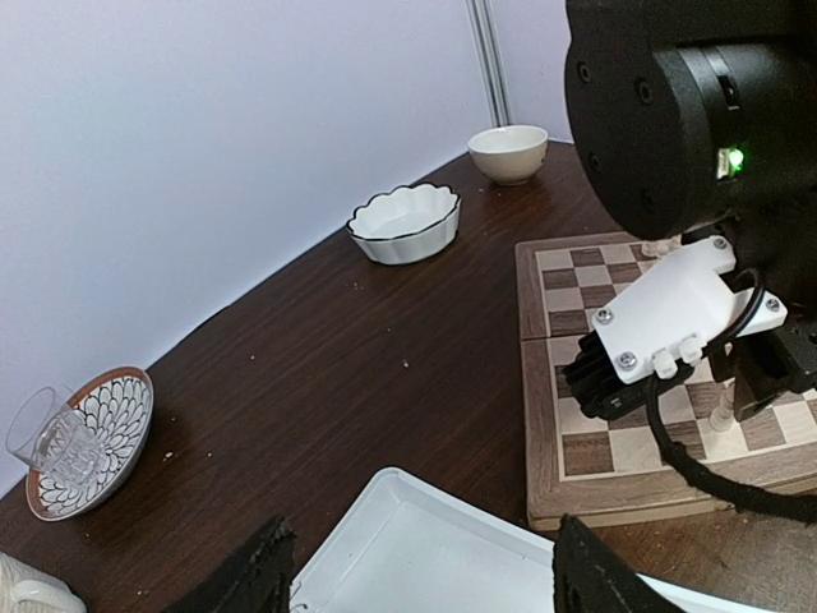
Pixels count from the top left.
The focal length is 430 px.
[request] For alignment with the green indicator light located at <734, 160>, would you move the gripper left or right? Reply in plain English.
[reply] To grasp the green indicator light located at <734, 160>, the jaws have to slide right.
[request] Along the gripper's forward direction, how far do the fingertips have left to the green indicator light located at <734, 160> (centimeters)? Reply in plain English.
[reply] Along the tool axis, the green indicator light located at <734, 160> sits beyond the tool tip by 1.3 cm.
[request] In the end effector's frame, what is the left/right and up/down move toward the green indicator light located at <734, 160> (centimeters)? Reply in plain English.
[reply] The sideways and vertical offset from the gripper's axis to the green indicator light located at <734, 160> is 6.4 cm to the right and 8.9 cm up.
